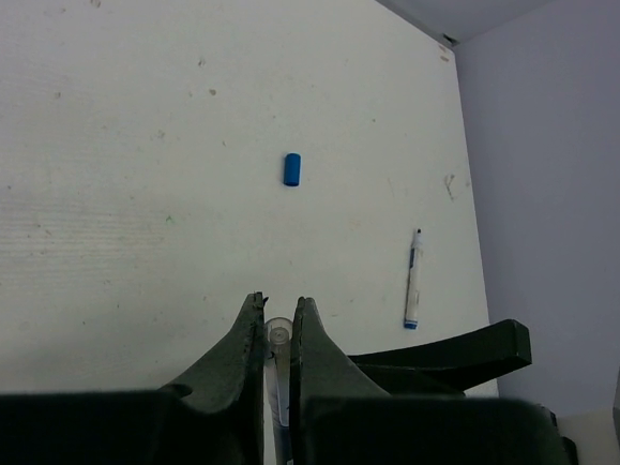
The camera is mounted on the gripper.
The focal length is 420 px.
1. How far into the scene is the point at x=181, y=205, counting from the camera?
Roughly 33.8 cm from the viewpoint.
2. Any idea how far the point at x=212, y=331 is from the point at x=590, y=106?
68.3 cm
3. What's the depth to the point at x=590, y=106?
66.2 cm or so.
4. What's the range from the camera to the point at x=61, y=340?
26.6 cm from the camera.
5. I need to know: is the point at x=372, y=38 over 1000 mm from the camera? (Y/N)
N
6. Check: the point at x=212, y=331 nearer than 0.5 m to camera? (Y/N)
Y
